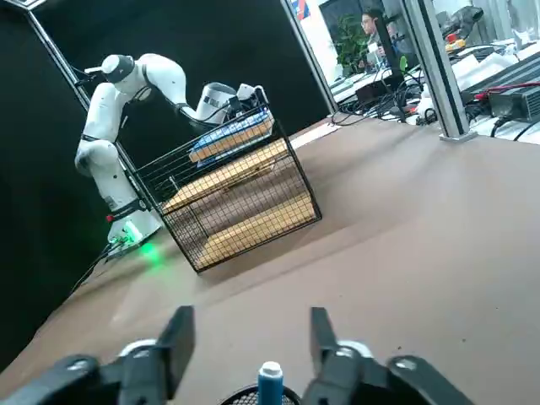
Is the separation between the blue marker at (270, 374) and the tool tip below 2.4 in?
Yes
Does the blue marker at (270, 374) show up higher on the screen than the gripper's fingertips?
No
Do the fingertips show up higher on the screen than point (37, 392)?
Yes
